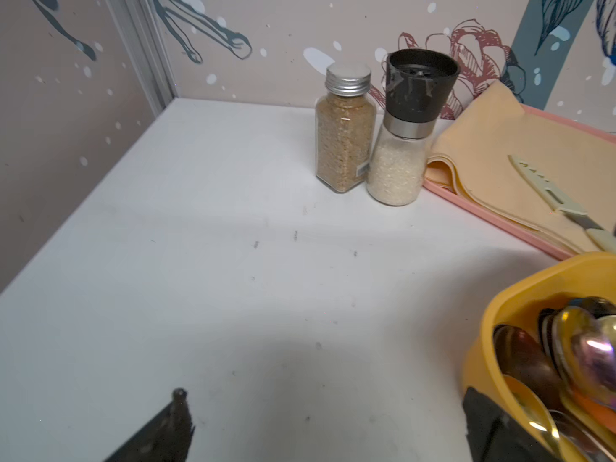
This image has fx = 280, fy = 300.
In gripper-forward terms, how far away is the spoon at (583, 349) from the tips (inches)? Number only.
3.0

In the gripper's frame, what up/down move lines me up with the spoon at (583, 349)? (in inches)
2.1 down

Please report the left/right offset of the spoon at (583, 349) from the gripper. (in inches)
6.7 right

